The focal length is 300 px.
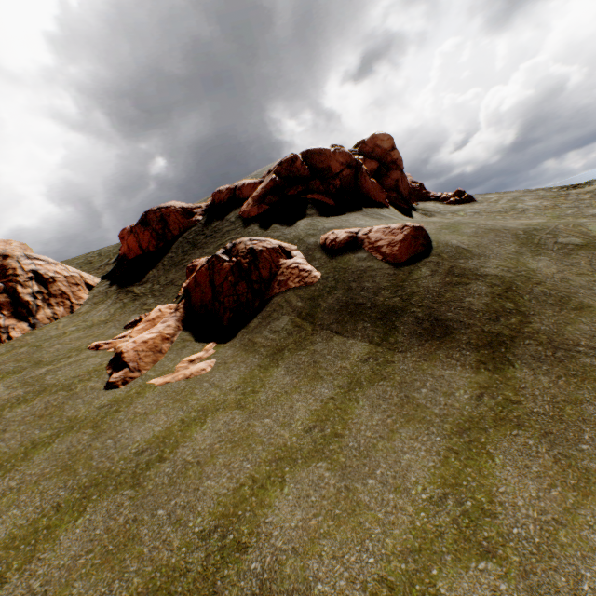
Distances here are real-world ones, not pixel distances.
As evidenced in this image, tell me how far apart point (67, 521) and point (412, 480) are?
7135 millimetres

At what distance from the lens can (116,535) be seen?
5.79 m

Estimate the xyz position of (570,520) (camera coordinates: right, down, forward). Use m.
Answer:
(4.50, 3.67, 4.93)

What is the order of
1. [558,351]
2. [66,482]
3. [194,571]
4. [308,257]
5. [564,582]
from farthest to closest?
[308,257] → [558,351] → [66,482] → [194,571] → [564,582]

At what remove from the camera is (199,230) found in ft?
75.1

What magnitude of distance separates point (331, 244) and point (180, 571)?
41.8 ft

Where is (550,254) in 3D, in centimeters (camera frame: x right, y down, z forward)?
(1069, -183, 1259)

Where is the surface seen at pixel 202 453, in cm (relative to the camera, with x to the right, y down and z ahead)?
(-233, 381, 727)

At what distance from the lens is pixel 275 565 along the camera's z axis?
4844 mm

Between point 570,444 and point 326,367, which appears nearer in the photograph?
point 570,444

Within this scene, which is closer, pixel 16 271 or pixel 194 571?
pixel 194 571

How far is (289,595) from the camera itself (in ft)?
14.7

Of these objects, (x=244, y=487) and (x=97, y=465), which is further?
(x=97, y=465)

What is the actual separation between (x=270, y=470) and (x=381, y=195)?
22220 millimetres

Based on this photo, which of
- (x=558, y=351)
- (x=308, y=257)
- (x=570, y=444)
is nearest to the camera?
(x=570, y=444)

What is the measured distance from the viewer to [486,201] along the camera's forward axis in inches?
1155

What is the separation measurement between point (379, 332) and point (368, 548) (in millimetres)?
6348

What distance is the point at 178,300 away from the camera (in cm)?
1677

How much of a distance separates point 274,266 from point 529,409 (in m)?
10.9

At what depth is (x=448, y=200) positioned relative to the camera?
3105 centimetres

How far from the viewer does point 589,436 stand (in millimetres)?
6121

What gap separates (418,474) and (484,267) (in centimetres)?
865

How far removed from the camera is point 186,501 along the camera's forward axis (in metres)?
6.22
